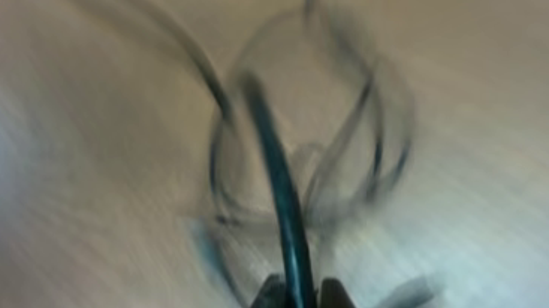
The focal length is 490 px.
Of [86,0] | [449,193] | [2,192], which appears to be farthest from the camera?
[86,0]

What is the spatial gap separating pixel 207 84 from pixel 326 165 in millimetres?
130

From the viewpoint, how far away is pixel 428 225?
1.123 feet

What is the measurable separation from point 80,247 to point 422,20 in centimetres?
33.6

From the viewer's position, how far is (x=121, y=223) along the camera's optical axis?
0.405 m

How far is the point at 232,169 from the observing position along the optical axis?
394 mm

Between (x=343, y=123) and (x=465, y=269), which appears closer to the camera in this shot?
(x=465, y=269)

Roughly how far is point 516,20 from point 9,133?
1.492 feet

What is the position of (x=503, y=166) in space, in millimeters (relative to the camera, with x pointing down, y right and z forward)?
(9, 166, 340)

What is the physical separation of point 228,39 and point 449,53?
0.192 meters

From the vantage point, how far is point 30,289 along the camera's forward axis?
408 millimetres

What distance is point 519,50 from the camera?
362mm

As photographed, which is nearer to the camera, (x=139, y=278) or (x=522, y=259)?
(x=522, y=259)

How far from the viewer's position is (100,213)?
41.3cm

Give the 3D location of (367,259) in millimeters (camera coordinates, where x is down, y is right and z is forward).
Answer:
(75, 67, 346)

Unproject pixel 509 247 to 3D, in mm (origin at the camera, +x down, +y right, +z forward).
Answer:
(64, 161, 324)

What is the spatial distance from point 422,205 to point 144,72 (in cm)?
26.9

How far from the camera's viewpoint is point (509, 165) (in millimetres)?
339

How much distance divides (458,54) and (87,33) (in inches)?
13.58

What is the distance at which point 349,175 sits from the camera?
36.8cm

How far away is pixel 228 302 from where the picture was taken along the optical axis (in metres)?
0.363

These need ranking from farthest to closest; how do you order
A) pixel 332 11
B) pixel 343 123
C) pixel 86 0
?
pixel 86 0
pixel 332 11
pixel 343 123
